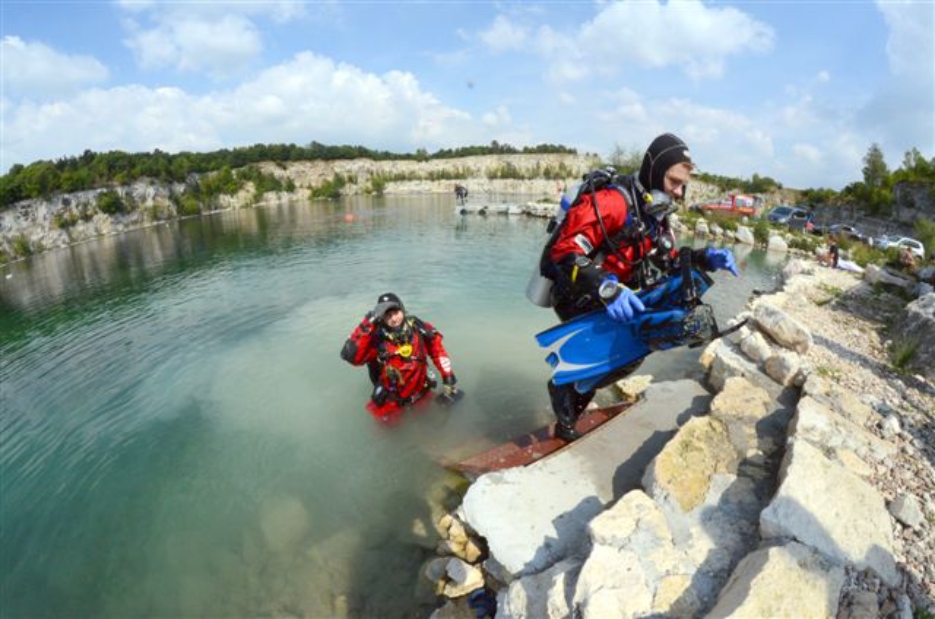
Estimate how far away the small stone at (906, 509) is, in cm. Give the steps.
Edges: (891, 500), (925, 521)
Real span ~ 27.9 cm
Span in the image = sqrt((925 - 891)**2 + (521 - 500)**2) = 40 px
Focal length ~ 440 px
Depth = focal length * real span / span in the image = 440 * 27.9 / 40 = 306.9 cm
